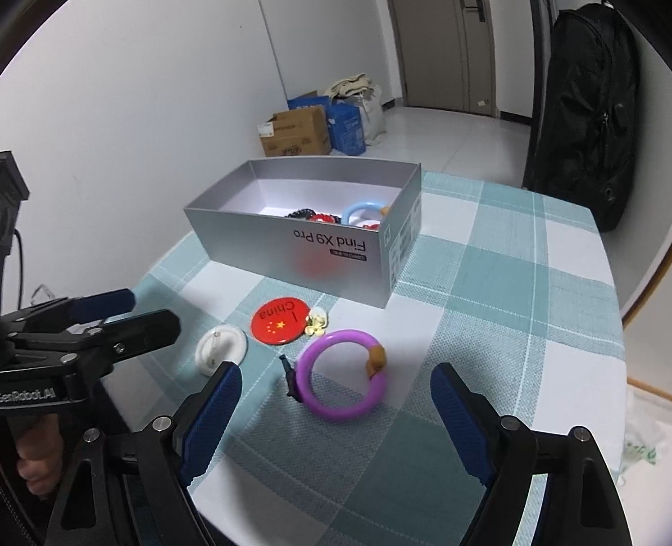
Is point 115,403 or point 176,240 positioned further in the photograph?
point 176,240

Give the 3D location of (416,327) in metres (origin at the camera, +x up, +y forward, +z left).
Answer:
(-0.033, 0.164, -0.049)

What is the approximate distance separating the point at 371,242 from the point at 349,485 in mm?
124

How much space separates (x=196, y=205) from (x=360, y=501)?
252mm

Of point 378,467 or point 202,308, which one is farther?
point 202,308

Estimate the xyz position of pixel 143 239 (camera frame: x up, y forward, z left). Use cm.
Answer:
(13.3, 82.7, 69.7)

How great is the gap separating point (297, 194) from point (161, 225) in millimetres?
867

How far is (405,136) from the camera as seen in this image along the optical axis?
5.081ft

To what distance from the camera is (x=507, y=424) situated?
6.2 cm

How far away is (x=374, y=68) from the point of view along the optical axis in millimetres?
1733

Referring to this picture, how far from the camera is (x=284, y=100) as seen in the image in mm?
1171

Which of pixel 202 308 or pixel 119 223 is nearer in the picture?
pixel 202 308

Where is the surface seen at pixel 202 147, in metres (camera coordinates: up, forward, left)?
(0.495, 0.916, 0.517)

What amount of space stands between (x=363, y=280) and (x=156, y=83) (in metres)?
1.04

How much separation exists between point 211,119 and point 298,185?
3.087ft

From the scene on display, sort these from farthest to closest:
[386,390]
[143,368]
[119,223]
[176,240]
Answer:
[176,240] → [119,223] → [143,368] → [386,390]

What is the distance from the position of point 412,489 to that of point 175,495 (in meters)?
0.11

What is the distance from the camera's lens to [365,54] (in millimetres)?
1581

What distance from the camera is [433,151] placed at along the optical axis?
132.2cm

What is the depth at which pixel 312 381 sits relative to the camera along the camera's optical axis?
5.90 inches

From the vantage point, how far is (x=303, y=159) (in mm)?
240

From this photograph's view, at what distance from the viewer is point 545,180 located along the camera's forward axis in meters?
0.37

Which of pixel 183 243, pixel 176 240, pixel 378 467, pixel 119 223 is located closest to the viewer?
pixel 378 467
